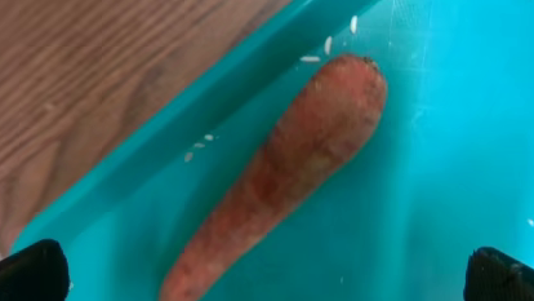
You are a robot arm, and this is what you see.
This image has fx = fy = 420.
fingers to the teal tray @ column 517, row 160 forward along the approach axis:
5 centimeters.
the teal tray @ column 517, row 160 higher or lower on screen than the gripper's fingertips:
Higher.
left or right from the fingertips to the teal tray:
Right.
